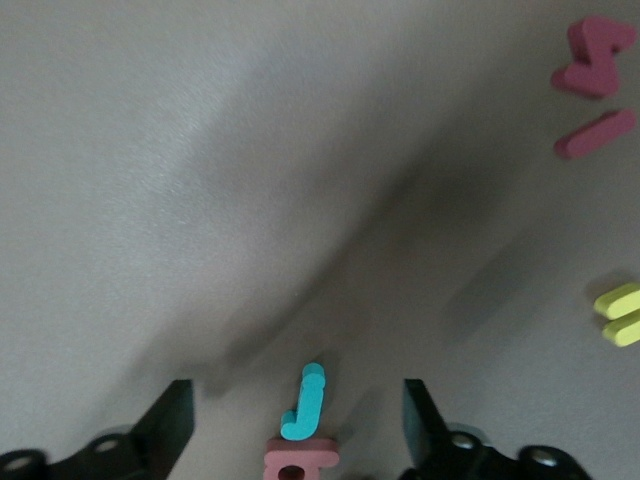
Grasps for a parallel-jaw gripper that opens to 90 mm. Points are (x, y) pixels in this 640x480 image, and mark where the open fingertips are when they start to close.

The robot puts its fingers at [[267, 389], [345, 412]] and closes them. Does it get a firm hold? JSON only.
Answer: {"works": true}

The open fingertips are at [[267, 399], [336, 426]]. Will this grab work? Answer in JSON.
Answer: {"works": true}

